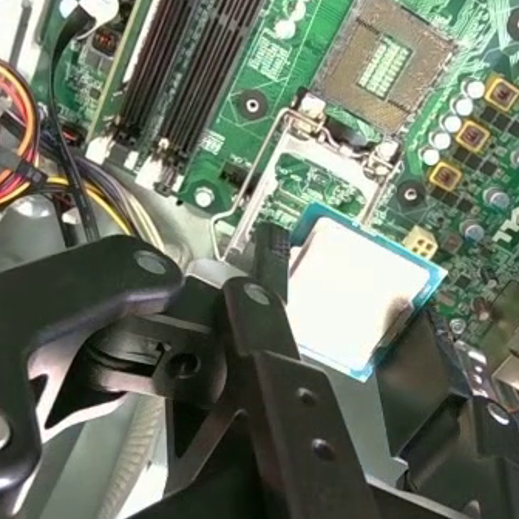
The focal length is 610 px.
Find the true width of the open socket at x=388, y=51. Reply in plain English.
Side to side, the width of the open socket at x=388, y=51 is about 0.04 m.

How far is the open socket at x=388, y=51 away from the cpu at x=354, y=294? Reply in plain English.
Between the open socket at x=388, y=51 and the cpu at x=354, y=294, the distance is 0.13 m.

